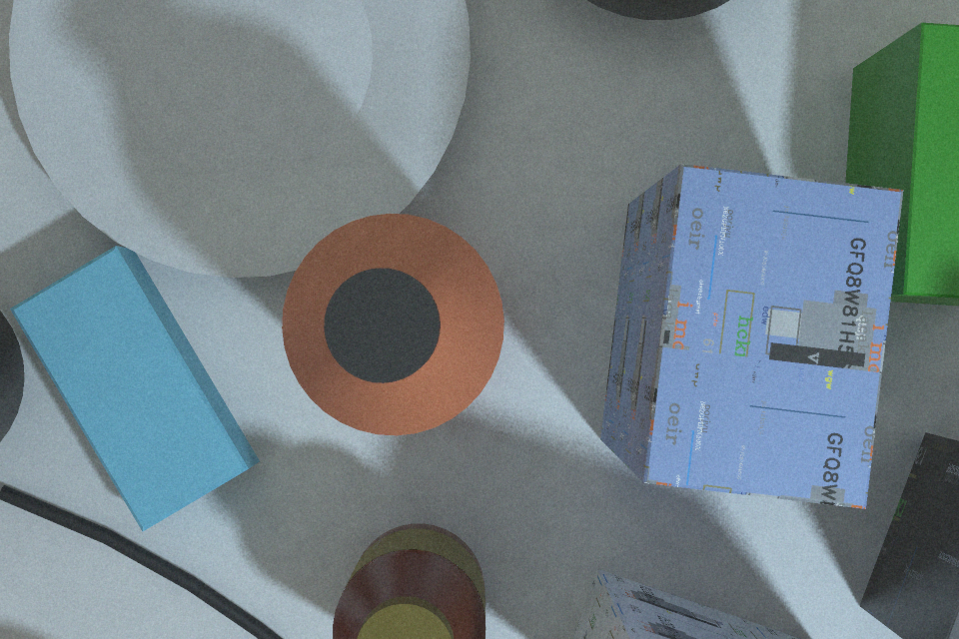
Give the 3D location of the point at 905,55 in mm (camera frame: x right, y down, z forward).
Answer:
(139, -86, 515)

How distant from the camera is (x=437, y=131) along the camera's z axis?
57.3 centimetres

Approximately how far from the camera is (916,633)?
518 millimetres

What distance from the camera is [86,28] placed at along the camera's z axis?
1.904 feet

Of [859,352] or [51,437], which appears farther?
[51,437]

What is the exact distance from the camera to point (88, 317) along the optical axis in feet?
1.833

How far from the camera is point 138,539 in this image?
59.0 centimetres

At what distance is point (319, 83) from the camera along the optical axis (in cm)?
58.6

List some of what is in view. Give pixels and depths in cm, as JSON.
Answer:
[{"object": "box", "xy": [752, 333], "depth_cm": 43.4}, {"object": "block", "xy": [135, 385], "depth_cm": 55.9}]

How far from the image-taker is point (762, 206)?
1.423 feet

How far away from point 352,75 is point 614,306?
13.0cm

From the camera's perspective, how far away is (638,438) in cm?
45.9

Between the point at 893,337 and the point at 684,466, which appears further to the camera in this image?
the point at 893,337

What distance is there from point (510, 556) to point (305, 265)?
0.580ft

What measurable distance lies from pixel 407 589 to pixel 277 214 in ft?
0.515

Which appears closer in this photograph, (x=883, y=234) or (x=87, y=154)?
(x=883, y=234)

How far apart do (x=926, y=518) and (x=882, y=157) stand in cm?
12.7

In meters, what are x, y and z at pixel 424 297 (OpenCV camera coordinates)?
(-0.014, -0.006, 0.411)
